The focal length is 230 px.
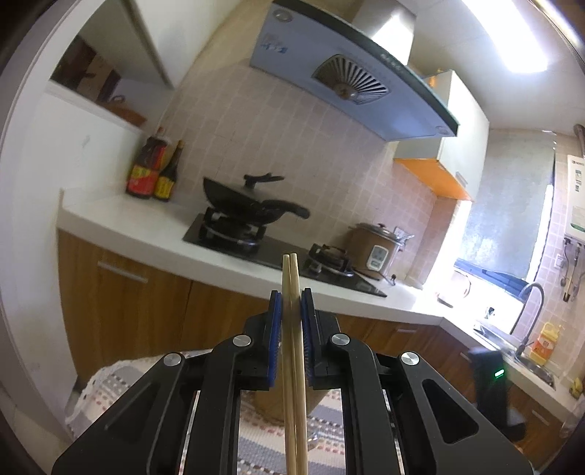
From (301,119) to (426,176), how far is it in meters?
0.850

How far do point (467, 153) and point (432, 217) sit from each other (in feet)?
1.898

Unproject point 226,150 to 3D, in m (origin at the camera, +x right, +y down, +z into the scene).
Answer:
(-0.299, -0.424, 0.949)

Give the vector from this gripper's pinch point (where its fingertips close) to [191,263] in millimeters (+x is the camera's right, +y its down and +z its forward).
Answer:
(-218, 11, 327)

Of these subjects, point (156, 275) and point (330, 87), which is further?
point (330, 87)

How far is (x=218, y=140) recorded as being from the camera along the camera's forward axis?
92.3 cm

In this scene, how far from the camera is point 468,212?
1309 mm

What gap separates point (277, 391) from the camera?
246 mm

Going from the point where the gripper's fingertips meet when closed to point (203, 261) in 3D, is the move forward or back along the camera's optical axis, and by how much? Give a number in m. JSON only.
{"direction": "forward", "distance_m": 0.335}

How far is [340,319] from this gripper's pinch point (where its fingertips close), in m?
0.575

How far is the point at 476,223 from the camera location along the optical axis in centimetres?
125.3

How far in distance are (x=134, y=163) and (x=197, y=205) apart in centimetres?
36.2

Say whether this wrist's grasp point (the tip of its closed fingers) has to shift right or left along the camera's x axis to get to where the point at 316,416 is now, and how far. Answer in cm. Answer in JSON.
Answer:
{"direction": "right", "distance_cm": 4.2}

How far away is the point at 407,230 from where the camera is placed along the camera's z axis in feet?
4.626

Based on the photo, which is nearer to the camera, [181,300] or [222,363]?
[222,363]

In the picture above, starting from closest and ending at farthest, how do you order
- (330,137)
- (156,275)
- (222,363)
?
(222,363)
(156,275)
(330,137)

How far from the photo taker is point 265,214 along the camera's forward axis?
2.265 feet

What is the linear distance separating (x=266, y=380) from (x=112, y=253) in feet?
1.708

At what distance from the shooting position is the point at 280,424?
25.1cm

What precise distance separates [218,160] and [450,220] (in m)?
1.488

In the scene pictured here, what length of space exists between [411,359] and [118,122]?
79.9 cm

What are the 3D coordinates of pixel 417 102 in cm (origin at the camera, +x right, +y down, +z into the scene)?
(51.0, -56.5, 67.8)

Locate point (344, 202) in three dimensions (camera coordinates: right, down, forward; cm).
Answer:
(28.7, -21.6, 120.3)

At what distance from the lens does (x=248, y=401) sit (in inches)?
11.03

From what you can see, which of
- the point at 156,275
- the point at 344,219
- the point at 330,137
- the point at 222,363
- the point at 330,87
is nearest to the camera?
the point at 222,363

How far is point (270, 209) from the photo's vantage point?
2.218 feet

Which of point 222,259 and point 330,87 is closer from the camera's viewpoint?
point 222,259
